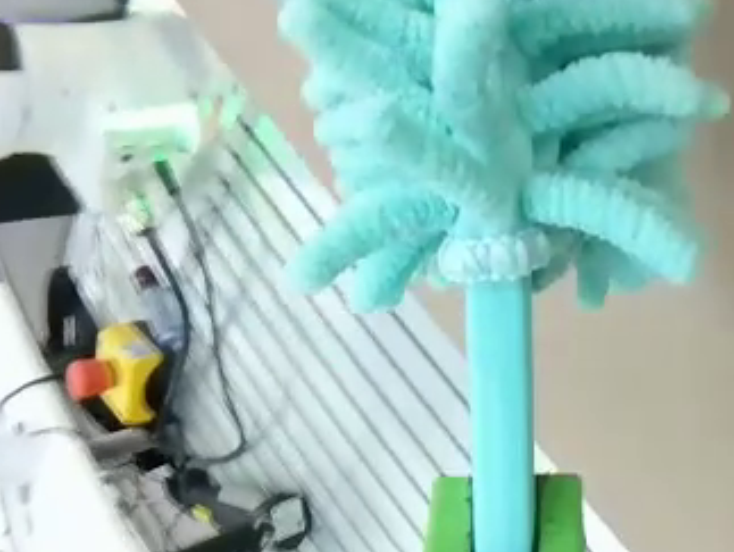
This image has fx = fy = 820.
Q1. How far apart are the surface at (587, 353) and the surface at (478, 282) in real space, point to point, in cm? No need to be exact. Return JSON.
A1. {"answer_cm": 21}

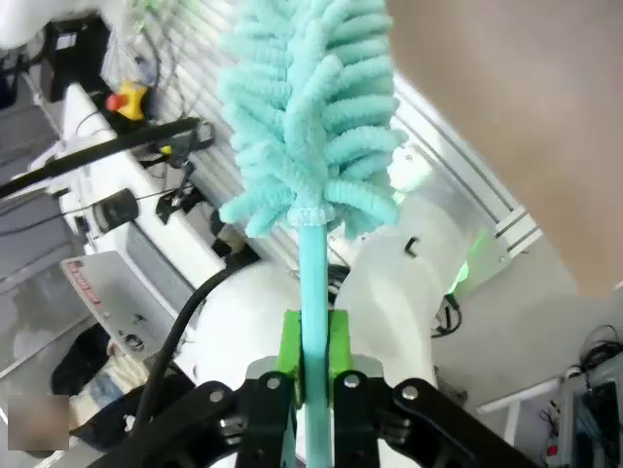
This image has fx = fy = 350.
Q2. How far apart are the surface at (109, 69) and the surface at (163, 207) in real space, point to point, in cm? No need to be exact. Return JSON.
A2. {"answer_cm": 48}

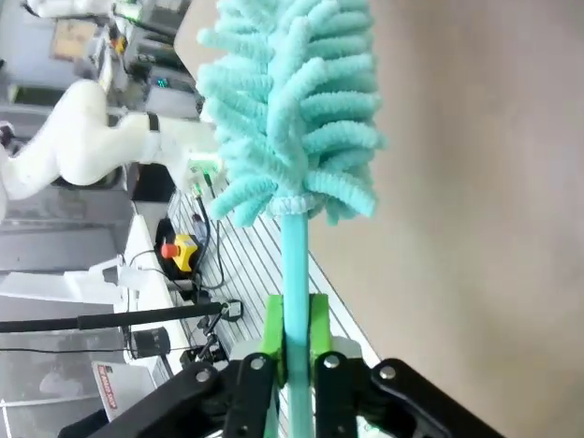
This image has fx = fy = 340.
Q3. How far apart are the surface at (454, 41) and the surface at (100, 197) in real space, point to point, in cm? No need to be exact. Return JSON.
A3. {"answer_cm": 415}

